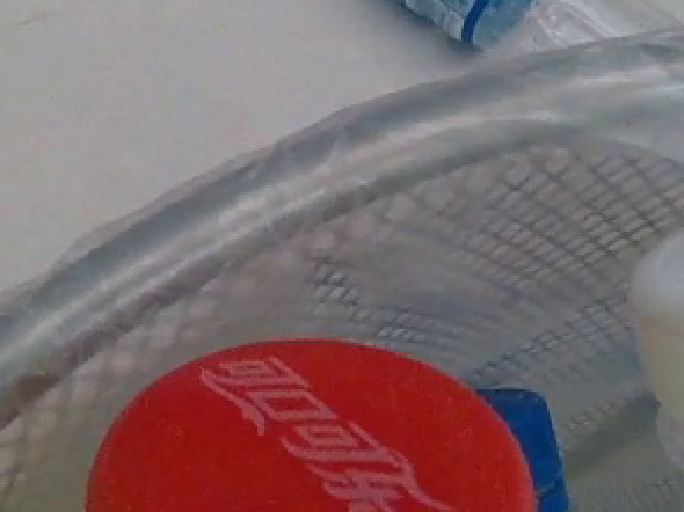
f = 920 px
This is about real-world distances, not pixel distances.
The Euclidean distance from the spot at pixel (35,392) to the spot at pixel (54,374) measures 0.1 in.
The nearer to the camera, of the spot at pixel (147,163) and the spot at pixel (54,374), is the spot at pixel (54,374).
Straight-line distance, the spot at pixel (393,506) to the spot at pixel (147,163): 13.3 in.
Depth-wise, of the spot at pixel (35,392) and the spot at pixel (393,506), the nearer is the spot at pixel (393,506).
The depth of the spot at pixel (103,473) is 2.5 in.
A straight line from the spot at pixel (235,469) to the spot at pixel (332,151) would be 1.4 in long.
